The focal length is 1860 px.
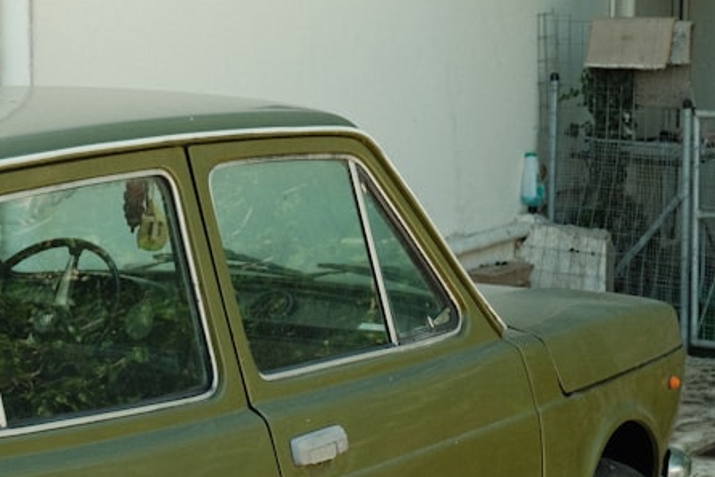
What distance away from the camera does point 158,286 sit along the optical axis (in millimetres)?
3691

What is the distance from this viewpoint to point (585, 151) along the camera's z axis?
1164 cm

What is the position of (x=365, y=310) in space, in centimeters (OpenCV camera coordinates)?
(2, 17, 425)

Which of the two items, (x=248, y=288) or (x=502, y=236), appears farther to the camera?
(x=502, y=236)

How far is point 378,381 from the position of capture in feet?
13.6

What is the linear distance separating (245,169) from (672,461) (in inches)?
83.4

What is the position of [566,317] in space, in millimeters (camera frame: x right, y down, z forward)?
(562, 213, 5041)

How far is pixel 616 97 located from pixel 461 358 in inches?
290

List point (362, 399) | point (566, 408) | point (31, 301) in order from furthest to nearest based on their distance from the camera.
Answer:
point (566, 408), point (362, 399), point (31, 301)

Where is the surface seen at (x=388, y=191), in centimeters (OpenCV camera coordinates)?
(7, -11, 439)

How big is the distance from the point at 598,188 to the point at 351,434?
7.80m

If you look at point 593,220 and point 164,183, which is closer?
point 164,183

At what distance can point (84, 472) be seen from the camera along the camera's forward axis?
3315 mm

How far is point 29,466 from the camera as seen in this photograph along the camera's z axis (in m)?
3.22

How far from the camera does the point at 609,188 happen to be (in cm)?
1156

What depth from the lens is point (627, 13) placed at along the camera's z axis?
12207 mm

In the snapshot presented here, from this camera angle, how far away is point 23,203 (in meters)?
3.41

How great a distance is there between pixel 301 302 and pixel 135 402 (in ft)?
2.01

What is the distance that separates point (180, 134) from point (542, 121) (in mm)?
7812

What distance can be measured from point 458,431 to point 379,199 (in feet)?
1.87

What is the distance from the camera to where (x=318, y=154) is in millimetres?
4230

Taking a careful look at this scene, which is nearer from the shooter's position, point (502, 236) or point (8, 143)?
point (8, 143)

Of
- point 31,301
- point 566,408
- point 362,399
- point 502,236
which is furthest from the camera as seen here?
point 502,236
